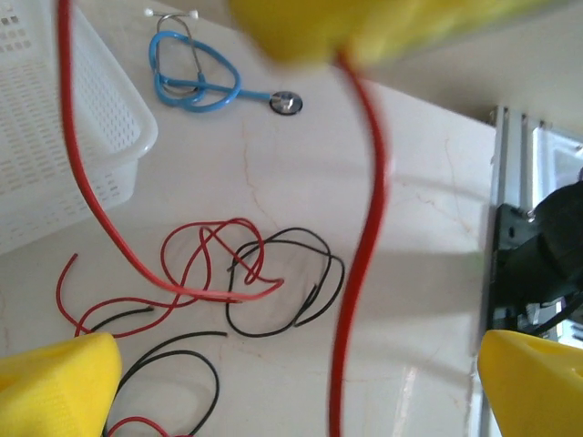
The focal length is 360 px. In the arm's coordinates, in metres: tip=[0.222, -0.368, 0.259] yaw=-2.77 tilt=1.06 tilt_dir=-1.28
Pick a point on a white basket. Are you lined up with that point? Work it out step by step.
White basket: pixel (41, 200)
Where the gripper would land if it went straight down: (255, 428)
Offset right in the image ≈ -0.169 m
Offset up in the image ≈ 0.134 m
Image right, in the arm's axes = (cos(yaw), sin(yaw)) = (cos(-2.77), sin(-2.77)) = (-0.932, -0.363)
Image up, in the arm's axes = (-sin(yaw), cos(yaw)) = (0.363, -0.932)
Move = offset right · image right + offset up · image up = -0.169 · (-0.932, -0.363) + 0.134 · (0.363, -0.932) = (0.206, -0.064) m
Goal = tip + move = (0.222, -0.368) + (0.206, -0.064) = (0.428, -0.432) m
Distance to move = √(0.206² + (-0.064)²) = 0.216 m
Lined up (within 0.02 m)? 0.216 ≥ 0.02, so no
